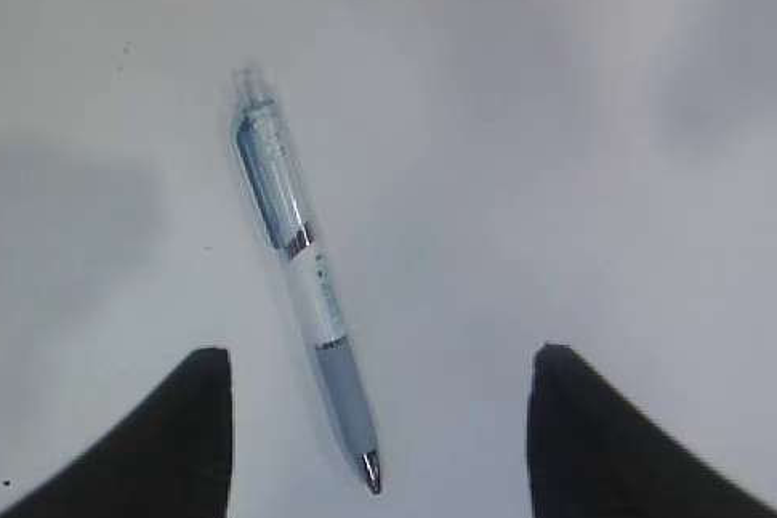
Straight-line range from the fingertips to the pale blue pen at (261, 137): 15.1 centimeters.
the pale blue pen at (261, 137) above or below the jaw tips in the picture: Above.
